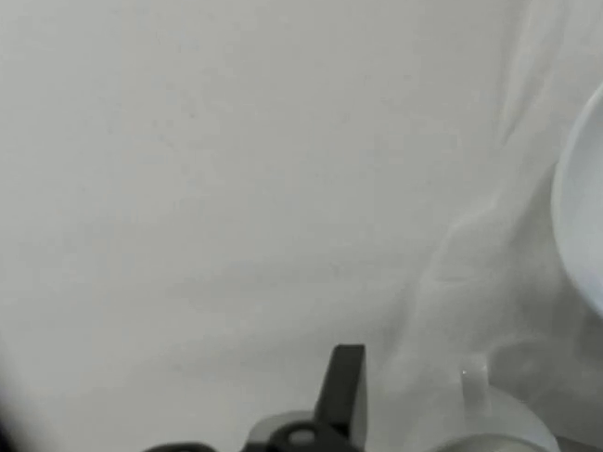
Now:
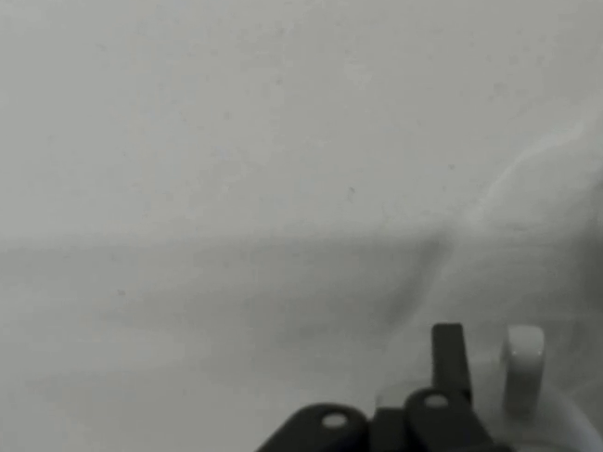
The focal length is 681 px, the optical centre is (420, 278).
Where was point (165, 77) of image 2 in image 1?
[190, 207]
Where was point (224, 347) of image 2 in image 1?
[256, 397]
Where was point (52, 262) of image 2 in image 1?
[122, 348]
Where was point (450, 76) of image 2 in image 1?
[390, 179]
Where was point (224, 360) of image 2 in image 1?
[258, 407]
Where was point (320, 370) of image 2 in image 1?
hidden
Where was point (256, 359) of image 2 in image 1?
[282, 403]
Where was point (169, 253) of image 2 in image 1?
[207, 331]
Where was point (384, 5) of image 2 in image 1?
[335, 138]
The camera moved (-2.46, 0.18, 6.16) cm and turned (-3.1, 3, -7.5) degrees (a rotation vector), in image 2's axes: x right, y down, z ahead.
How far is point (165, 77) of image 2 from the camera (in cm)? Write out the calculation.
In image 1: (190, 207)
Lens distortion: small
Corrected for the turn = (190, 207) rotated by (3.1, -3, 7.5) degrees = (162, 135)
Parallax in y = 135 - 77 = 58 px
Pixels from centre = 135 - 278 = -143 px
Depth = (focal length × move down - pixels from centre × move ahead) / parallax = (681 × 0.18 - (-143) × 6.16) / 58 = (122.58 - (-880.88)) / 58 = 1003.46 / 58 = 17.3 cm
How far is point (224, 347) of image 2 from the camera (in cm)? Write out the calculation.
In image 1: (256, 397)
Lens distortion: small
Corrected for the turn = (256, 397) rotated by (3.1, -3, 7.5) degrees = (207, 336)
Parallax in x = 207 - 224 = -17 px
Pixels from centre = 207 - 420 = -213 px
Depth = (focal length × move right - pixels from centre × move ahead) / parallax = (681 × (-2.46) - (-213) × 6.16) / (-17) = (-1675.26 - (-1312.08)) / (-17) = -363.18 / (-17) = 21.4 cm
